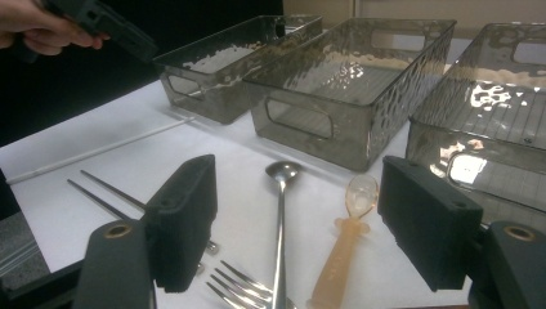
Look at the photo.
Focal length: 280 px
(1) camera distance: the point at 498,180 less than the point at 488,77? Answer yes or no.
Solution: yes
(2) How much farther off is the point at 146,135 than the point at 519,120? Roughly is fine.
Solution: around 93 millimetres
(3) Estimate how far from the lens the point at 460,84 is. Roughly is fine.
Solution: around 320 millimetres
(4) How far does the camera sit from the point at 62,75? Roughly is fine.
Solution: around 792 millimetres
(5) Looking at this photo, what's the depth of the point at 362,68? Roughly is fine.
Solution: around 469 millimetres
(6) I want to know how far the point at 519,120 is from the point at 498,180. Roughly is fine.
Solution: around 115 millimetres
